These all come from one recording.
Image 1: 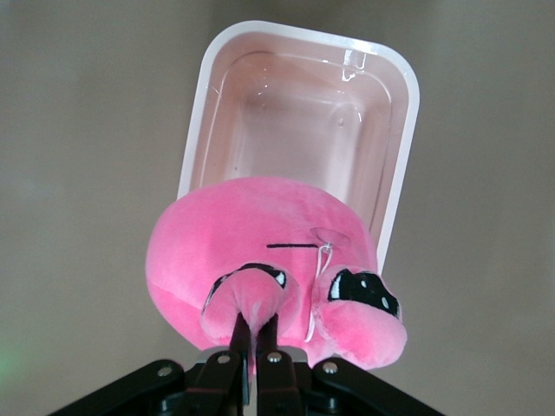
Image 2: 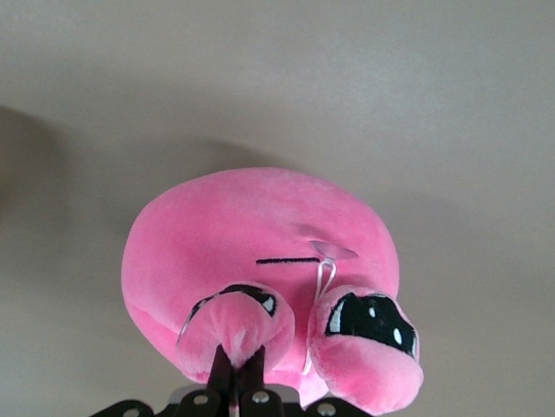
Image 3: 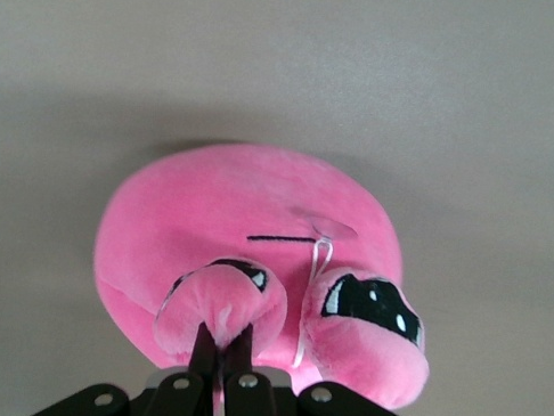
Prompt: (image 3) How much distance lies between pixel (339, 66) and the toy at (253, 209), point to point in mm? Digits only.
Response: 124

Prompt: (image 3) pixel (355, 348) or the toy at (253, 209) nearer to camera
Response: pixel (355, 348)

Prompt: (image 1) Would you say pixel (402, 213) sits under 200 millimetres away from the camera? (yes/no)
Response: no

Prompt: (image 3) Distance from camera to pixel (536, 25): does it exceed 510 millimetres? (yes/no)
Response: no

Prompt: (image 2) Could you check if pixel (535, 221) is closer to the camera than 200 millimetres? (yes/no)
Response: no

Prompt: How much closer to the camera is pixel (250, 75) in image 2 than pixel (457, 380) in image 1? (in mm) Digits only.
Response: 101

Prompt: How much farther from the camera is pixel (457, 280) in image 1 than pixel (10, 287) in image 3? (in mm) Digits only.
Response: 159

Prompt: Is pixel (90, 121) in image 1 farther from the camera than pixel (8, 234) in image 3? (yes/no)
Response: yes

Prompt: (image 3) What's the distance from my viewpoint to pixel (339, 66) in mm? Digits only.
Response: 319

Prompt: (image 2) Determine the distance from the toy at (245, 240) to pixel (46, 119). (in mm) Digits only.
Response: 357

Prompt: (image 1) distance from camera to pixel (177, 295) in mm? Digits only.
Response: 209

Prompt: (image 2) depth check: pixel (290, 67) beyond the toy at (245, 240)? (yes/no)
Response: yes

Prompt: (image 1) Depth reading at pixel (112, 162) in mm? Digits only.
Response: 509

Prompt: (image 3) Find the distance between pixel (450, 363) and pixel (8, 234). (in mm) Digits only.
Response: 379

